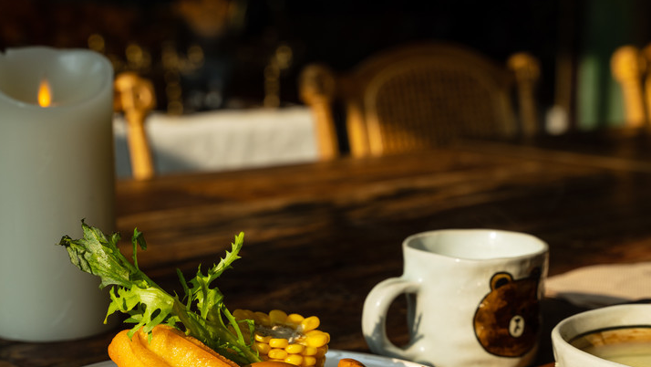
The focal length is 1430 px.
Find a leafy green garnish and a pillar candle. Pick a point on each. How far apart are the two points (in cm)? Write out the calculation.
Leafy green garnish: pixel (155, 299), depth ≈ 68.7 cm
Pillar candle: pixel (44, 187), depth ≈ 83.7 cm
Difference in the image plane ≈ 10.6 cm
Depth difference = 83.7 − 68.7 = 15.0 cm
Distance = √(difference in the image plane² + depth difference²) = √(10.6² + 15.0²) = 18.4 cm
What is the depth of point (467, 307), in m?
0.788
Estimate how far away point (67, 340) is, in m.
0.863
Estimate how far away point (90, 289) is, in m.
0.861
